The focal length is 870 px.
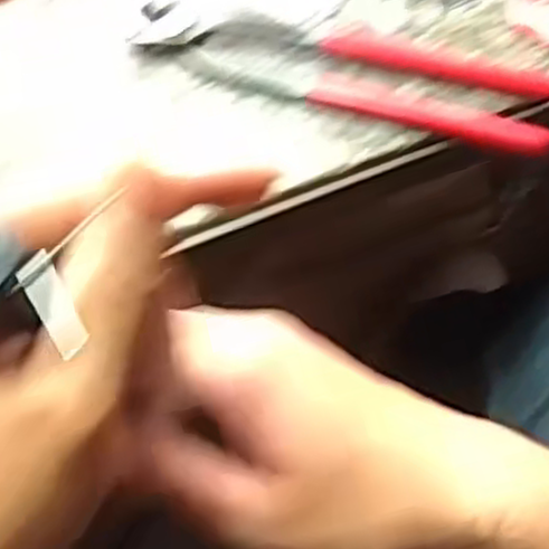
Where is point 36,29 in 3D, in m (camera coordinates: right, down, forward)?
(-0.119, -0.122, 0.416)

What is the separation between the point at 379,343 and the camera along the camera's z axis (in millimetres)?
894

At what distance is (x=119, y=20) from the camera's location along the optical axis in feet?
1.351

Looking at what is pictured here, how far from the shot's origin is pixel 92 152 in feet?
1.326

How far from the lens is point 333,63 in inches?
15.96

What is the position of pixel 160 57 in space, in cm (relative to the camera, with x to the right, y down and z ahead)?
(-5.5, -10.5, 40.8)

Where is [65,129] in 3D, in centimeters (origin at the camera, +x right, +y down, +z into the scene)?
(-10.1, -7.0, 40.7)

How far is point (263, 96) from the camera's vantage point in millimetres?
406

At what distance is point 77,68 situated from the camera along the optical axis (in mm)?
411

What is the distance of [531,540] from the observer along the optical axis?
0.875 ft

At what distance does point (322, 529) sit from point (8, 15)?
0.980 feet

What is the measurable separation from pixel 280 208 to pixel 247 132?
4.0 cm

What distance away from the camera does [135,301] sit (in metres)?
0.177

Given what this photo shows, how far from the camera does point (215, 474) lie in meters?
0.255
